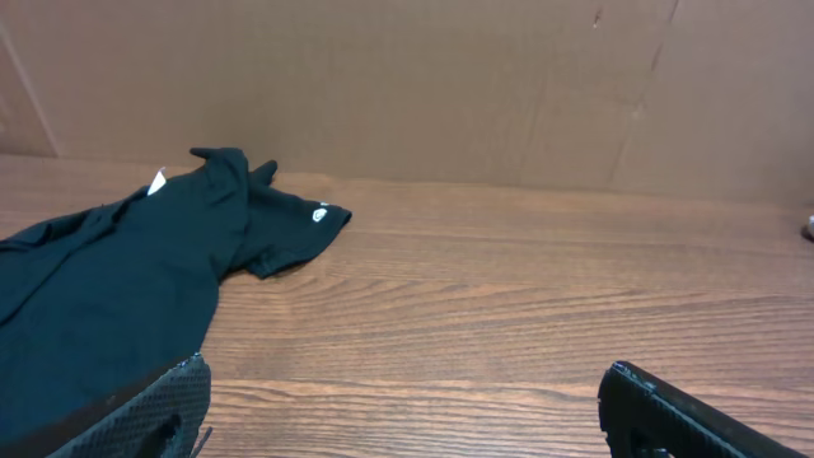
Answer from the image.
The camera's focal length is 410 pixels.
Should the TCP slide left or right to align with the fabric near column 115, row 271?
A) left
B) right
A
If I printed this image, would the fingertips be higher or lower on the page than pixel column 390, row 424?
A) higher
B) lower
A
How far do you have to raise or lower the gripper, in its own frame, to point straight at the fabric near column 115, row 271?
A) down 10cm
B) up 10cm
A
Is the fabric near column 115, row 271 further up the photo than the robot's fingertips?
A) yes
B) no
A
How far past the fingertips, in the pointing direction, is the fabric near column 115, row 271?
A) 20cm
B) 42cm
A
